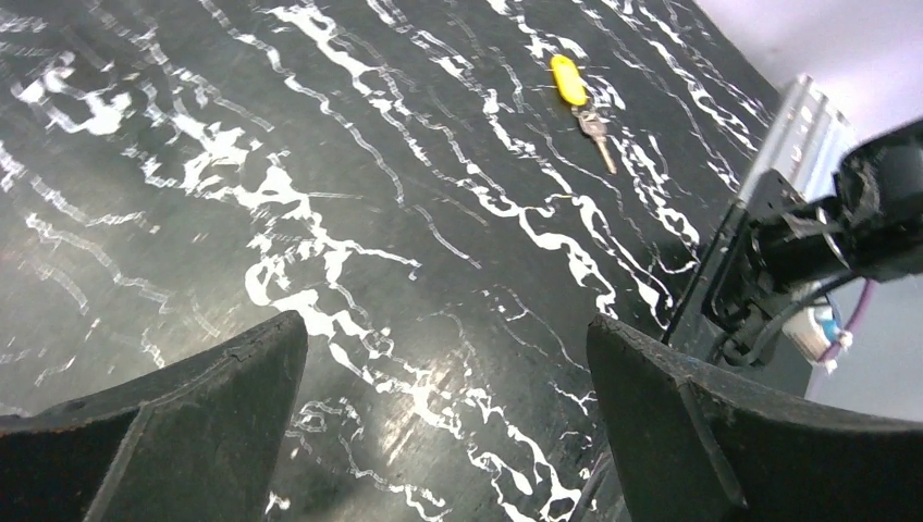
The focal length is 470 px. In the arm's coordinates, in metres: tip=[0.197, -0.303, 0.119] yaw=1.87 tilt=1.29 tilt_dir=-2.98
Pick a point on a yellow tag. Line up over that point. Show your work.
Yellow tag: at (565, 71)
Going straight down, the gripper lands at: (362, 371)
Gap right in the image ≈ 0.141 m
Gap up in the image ≈ 0.241 m
Image right, in the arm's axes = (cos(yaw), sin(yaw)) = (cos(1.87), sin(1.87)) = (-0.295, 0.956)
Image up, in the arm's axes = (-sin(yaw), cos(yaw)) = (-0.956, -0.295)
Move = gap right · image right + gap up · image up = 0.141 · (-0.295, 0.956) + 0.241 · (-0.956, -0.295) = (-0.272, 0.064) m
Target = tip + move = (0.197, -0.303) + (-0.272, 0.064) = (-0.075, -0.239) m
Distance to move = √((-0.272)² + 0.064²) = 0.279 m
Lined up before moving (within 0.02 m)? 0.279 ≥ 0.02, so no
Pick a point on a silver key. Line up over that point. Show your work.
Silver key: at (591, 124)
Going straight down, the gripper lands at: (362, 371)
Gap right in the image ≈ 0.165 m
Gap up in the image ≈ 0.199 m
Image right, in the arm's axes = (cos(yaw), sin(yaw)) = (cos(1.87), sin(1.87)) = (-0.295, 0.956)
Image up, in the arm's axes = (-sin(yaw), cos(yaw)) = (-0.956, -0.295)
Move = gap right · image right + gap up · image up = 0.165 · (-0.295, 0.956) + 0.199 · (-0.956, -0.295) = (-0.239, 0.099) m
Target = tip + move = (0.197, -0.303) + (-0.239, 0.099) = (-0.042, -0.204) m
Distance to move = √((-0.239)² + 0.099²) = 0.259 m
Lined up before moving (within 0.02 m)? 0.259 ≥ 0.02, so no
